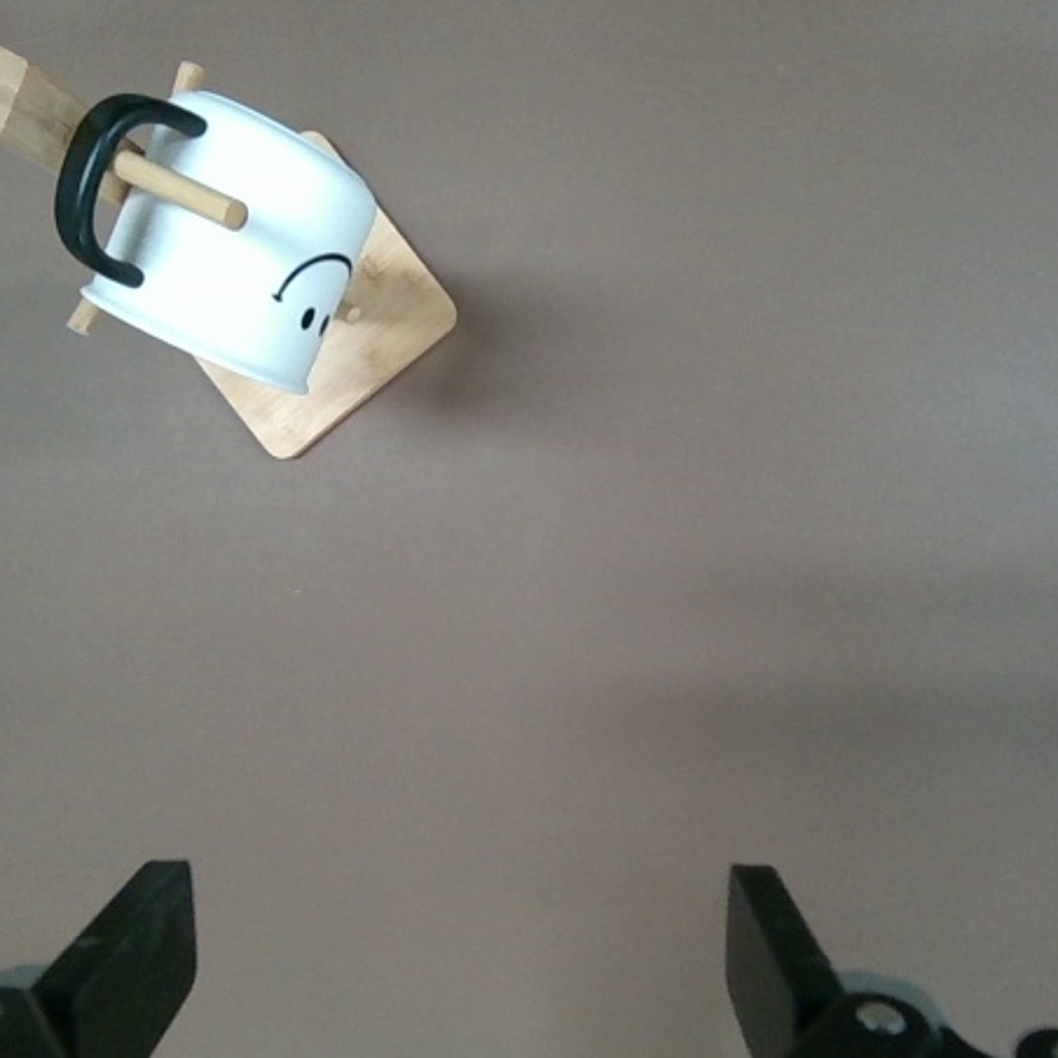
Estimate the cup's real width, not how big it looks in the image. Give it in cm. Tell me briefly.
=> Around 10.7 cm across.
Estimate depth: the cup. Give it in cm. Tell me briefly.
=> The camera is 33.3 cm from the cup.
